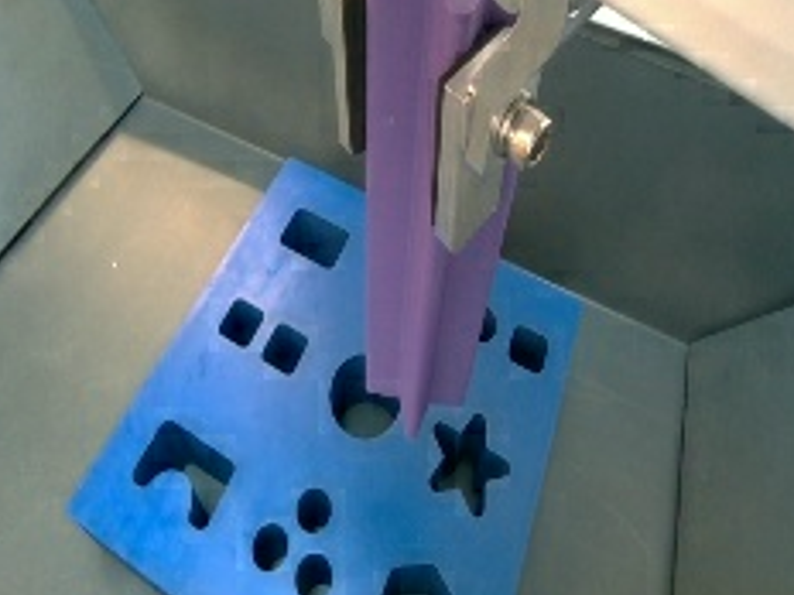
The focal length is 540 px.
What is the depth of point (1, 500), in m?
0.33
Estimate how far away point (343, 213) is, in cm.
38.5
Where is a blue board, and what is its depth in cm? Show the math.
Location: (251, 477)
Opposite edges: (162, 360), (524, 541)
Apparent span = √((524 − 162)² + (541 − 360)²) = 405 px
Real span ≈ 22.5 cm
Depth = focal length × real span / apparent span = 540 × 22.5 / 405 = 30.0 cm
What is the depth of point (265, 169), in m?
0.47
